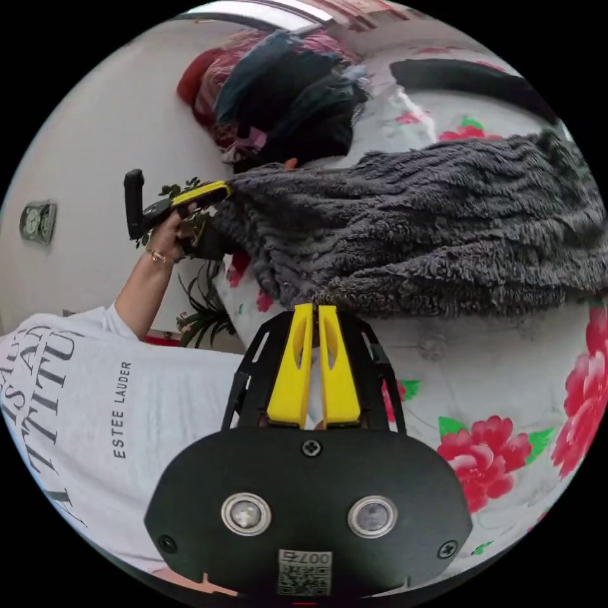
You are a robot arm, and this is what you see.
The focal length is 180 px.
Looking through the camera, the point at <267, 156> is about 0.40 meters away.
